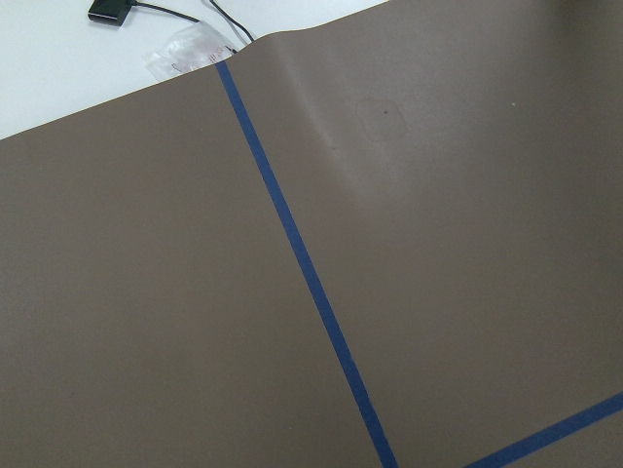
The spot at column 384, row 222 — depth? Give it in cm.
approximately 37.4 cm
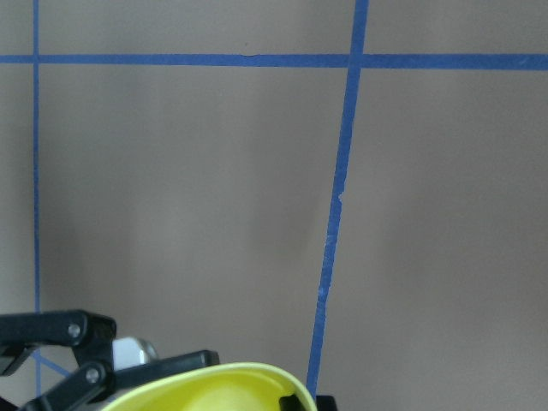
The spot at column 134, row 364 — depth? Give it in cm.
approximately 16.5 cm
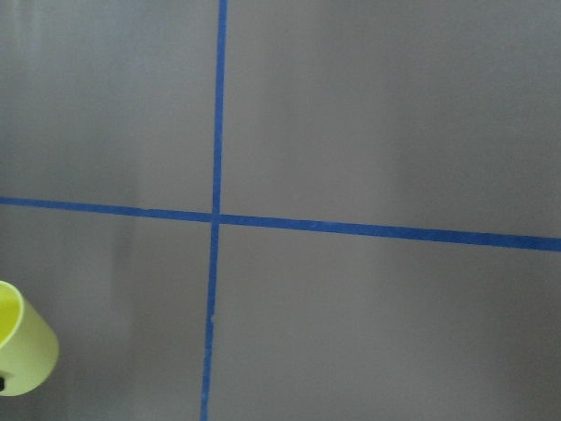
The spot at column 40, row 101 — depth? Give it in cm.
approximately 58.0 cm
